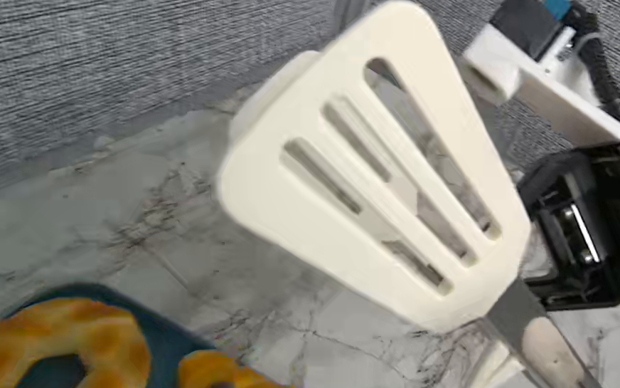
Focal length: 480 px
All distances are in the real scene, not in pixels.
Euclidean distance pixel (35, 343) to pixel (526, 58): 34.5 centimetres
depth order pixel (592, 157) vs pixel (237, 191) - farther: Pixel (592, 157)
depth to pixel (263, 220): 10.5 centimetres
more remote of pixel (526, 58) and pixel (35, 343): Pixel (35, 343)
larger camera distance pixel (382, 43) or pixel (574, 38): Pixel (574, 38)
